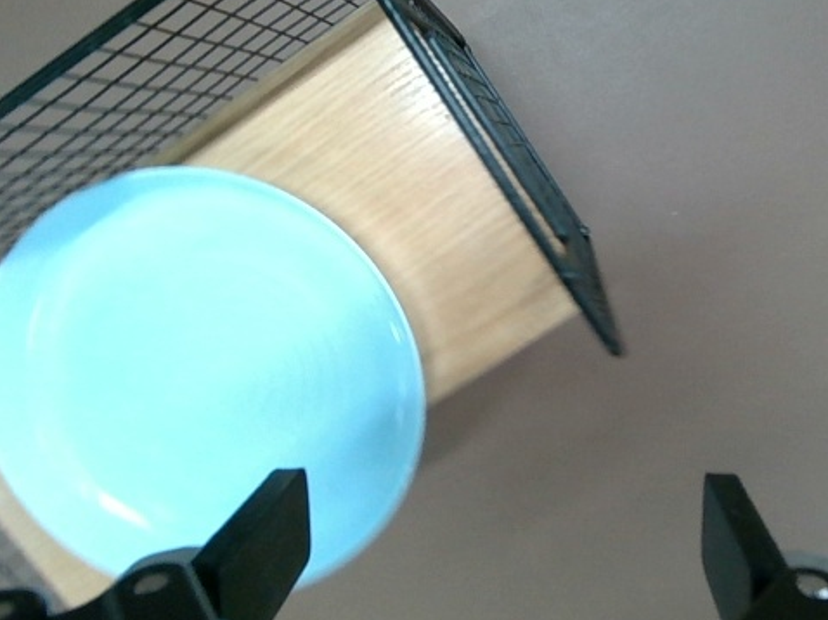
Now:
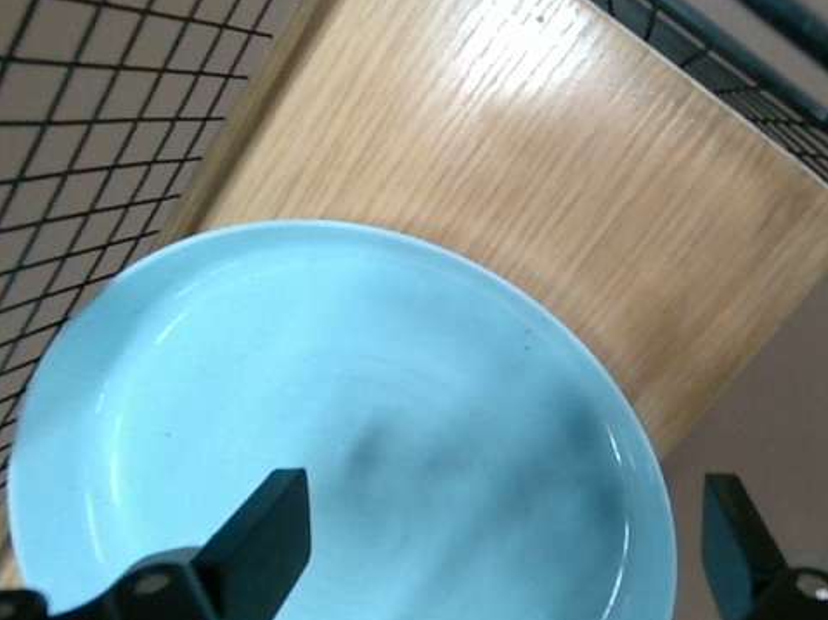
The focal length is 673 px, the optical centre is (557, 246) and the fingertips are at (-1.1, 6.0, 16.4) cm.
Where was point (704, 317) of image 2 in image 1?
[486, 322]
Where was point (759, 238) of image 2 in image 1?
[531, 287]
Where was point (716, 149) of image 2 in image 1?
[519, 231]
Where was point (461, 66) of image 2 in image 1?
[390, 126]
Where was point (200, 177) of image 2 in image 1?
[200, 128]
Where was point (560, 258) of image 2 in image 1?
[411, 259]
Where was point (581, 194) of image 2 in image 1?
[436, 226]
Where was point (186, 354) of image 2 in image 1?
[150, 231]
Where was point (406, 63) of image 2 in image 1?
[358, 111]
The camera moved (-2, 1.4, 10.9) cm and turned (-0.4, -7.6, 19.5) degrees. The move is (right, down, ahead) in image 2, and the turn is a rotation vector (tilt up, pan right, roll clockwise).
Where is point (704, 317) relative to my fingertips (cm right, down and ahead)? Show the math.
Same point in image 1: (486, 322)
Lens distortion: small
With the camera's turn undone = (486, 322) rotated by (0.4, 7.6, -19.5) degrees = (602, 321)
Disparity in x = 602 − 704 = -102 px
Pixels from centre = 602 − 557 = 45 px
Depth = (focal length × move right − pixels from centre × move ahead) / disparity = (673 × (-2) − 45 × 10.9) / (-102) = (-1346 − 490.5) / (-102) = -1836.5 / (-102) = 18.0 cm
Right of the camera = (x − centre x) × depth / focal length = (704 − 557) × 18.0 / 673 = 3.9 cm
Down from the camera = (y − centre y) × depth / focal length = (317 − 246) × 18.0 / 673 = 1.9 cm
Offset = (right, down, depth) − fingertips = (3.9, 1.9, 18.0) − (-1.1, 6.0, 16.4) = (5.0, -4.1, 1.6) cm
Would closing now pinch that exact spot? no
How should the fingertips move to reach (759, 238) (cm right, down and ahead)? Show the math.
Same point in image 1: (531, 287)
Lens distortion: small
With the camera's turn undone = (531, 287) rotated by (0.4, 7.6, -19.5) degrees = (633, 274)
Disparity in x = 633 − 759 = -126 px
Pixels from centre = 633 − 557 = 76 px
Depth = (focal length × move right − pixels from centre × move ahead) / disparity = (673 × (-2) − 76 × 10.9) / (-126) = (-1346 − 828.4) / (-126) = -2174.4 / (-126) = 17.3 cm
Right of the camera = (x − centre x) × depth / focal length = (759 − 557) × 17.3 / 673 = 5.2 cm
Down from the camera = (y − centre y) × depth / focal length = (238 − 246) × 17.3 / 673 = -0.2 cm
Offset = (right, down, depth) − fingertips = (5.2, -0.2, 17.3) − (-1.1, 6.0, 16.4) = (6.3, -6.2, 0.9) cm
Would closing now pinch that exact spot? no
